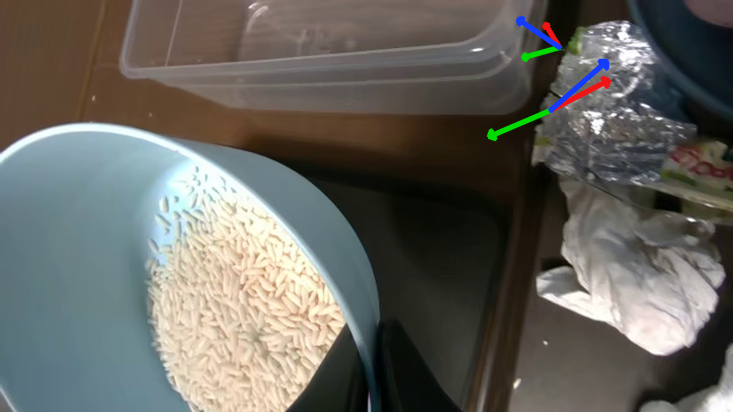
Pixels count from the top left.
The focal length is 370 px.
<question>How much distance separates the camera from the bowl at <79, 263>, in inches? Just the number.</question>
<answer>4.6</answer>
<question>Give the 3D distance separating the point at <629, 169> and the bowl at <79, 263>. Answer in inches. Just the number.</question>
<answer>8.8</answer>
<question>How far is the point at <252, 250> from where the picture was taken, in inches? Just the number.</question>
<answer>4.6</answer>
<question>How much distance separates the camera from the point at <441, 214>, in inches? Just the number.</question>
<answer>9.5</answer>
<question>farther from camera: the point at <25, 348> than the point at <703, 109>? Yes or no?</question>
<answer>no</answer>
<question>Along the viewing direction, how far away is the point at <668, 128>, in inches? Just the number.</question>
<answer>6.9</answer>
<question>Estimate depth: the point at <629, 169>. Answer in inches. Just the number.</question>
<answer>6.8</answer>
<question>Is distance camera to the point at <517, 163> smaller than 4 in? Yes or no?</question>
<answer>no</answer>
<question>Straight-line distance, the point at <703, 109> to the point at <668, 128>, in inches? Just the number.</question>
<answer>0.6</answer>
